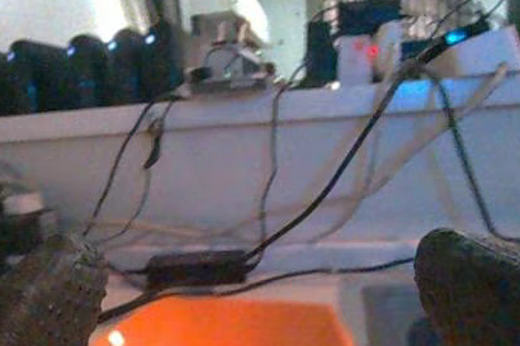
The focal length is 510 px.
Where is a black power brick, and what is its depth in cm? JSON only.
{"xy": [203, 269], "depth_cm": 66.5}
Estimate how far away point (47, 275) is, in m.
0.079
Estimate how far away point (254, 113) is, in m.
0.644
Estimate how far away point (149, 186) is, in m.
0.717
